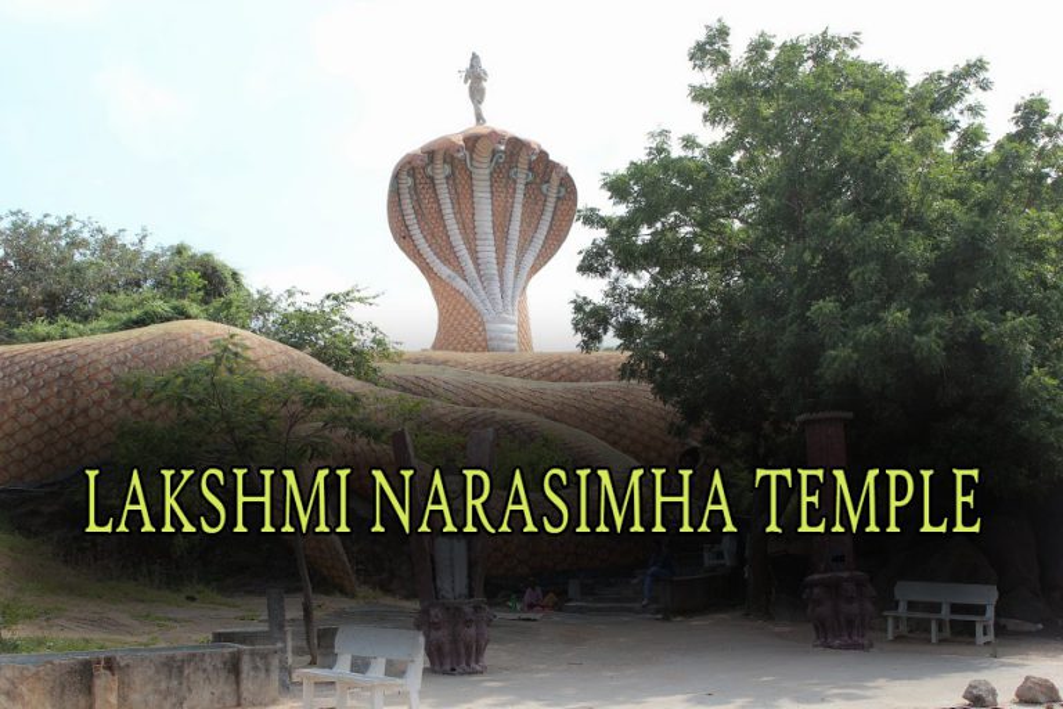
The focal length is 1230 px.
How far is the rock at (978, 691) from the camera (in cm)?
752.0
